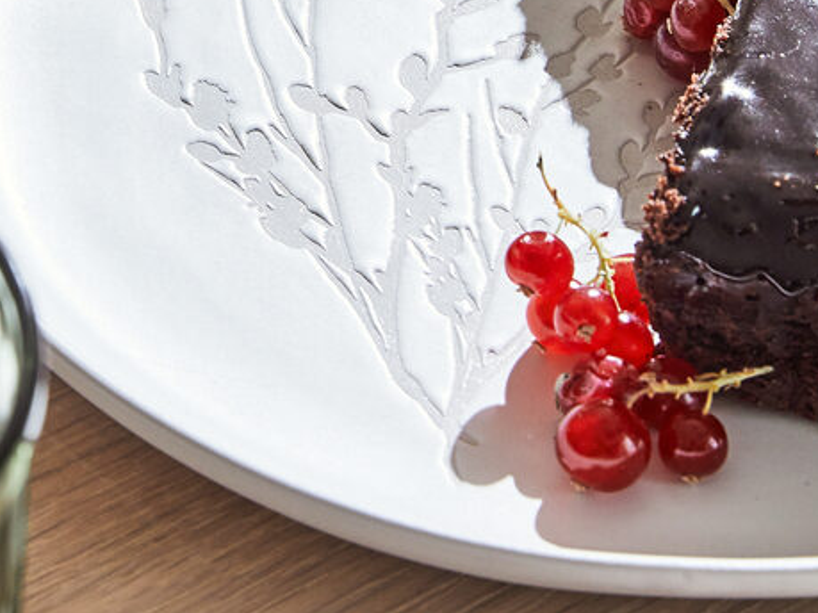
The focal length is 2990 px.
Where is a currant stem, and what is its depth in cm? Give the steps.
Pixel: (583, 228)
Edges: (537, 159), (619, 307)
Size in pixels = √((619 - 537)² + (307 - 159)²) = 169 px
Real size ≈ 2.1 cm
Depth = focal length · real size / size in pixels = 2990 · 2.1 / 169 = 37.2 cm
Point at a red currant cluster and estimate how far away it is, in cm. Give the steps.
Pixel: (615, 367)
Edges: (540, 171), (683, 478)
Size in pixels = √((683 - 540)² + (478 - 171)²) = 339 px
Real size ≈ 4.1 cm
Depth = focal length · real size / size in pixels = 2990 · 4.1 / 339 = 36.2 cm
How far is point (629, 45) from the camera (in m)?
0.414
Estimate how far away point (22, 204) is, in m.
0.383
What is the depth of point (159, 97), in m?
0.399
